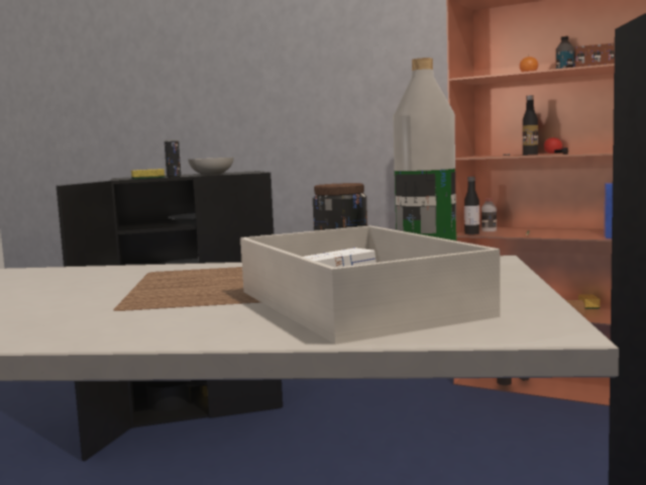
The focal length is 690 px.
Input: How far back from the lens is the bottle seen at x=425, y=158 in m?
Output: About 0.960 m
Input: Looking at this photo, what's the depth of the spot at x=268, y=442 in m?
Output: About 2.374 m
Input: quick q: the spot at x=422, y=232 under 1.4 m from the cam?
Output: Yes
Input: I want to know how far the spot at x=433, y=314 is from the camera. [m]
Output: About 0.722 m
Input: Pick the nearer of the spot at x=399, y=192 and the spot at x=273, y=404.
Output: The spot at x=399, y=192
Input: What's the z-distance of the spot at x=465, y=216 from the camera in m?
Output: About 2.784 m
